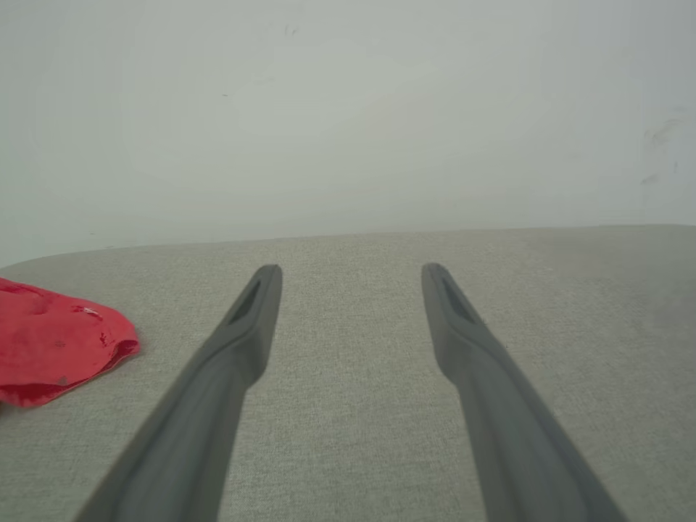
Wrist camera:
the surface at (160, 35) depth estimate: 50.0 cm
the surface at (347, 81) depth estimate: 55.7 cm
the surface at (43, 333) depth: 27.1 cm
the surface at (111, 251) observed depth: 45.8 cm
the surface at (654, 214) depth (from camera): 75.8 cm
the surface at (111, 251) / the surface at (654, 214) distance: 104.9 cm
